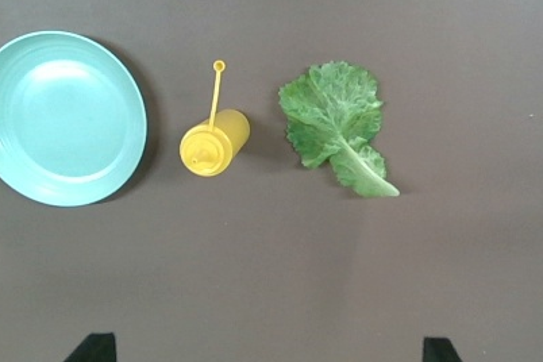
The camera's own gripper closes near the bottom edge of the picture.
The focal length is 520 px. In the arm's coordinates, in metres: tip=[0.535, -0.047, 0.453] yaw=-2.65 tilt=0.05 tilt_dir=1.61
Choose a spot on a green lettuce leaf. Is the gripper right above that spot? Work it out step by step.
Green lettuce leaf: pixel (330, 106)
Spot straight below the gripper: (304, 147)
Error right in the picture: about 0.030 m
Error up in the picture: about 0.048 m
Picture right, in the arm's axes = (cos(yaw), sin(yaw)) = (cos(-2.65), sin(-2.65)) = (-0.882, -0.472)
Picture up, in the arm's axes = (-sin(yaw), cos(yaw)) = (0.472, -0.882)
Move = error right * picture right + error up * picture up = 0.030 * (-0.882, -0.472) + 0.048 * (0.472, -0.882) = (-0.004, -0.056) m
Target = tip + move = (0.535, -0.047) + (-0.004, -0.056) = (0.531, -0.103) m
Distance to move = sqrt((-0.004)^2 + (-0.056)^2) = 0.056 m
Lined up (within 0.02 m)? 0.056 >= 0.02, so no
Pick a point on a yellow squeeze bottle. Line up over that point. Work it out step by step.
Yellow squeeze bottle: pixel (214, 142)
Spot straight below the gripper: (304, 147)
Error right in the picture: about -0.076 m
Error up in the picture: about 0.026 m
Picture right, in the arm's axes = (cos(yaw), sin(yaw)) = (cos(-2.65), sin(-2.65)) = (-0.882, -0.472)
Picture up, in the arm's axes = (-sin(yaw), cos(yaw)) = (0.472, -0.882)
Move = error right * picture right + error up * picture up = -0.076 * (-0.882, -0.472) + 0.026 * (0.472, -0.882) = (0.079, 0.013) m
Target = tip + move = (0.535, -0.047) + (0.079, 0.013) = (0.614, -0.034) m
Distance to move = sqrt(0.079^2 + 0.013^2) = 0.080 m
Lined up to begin with (within 0.02 m)? 0.080 >= 0.02, so no
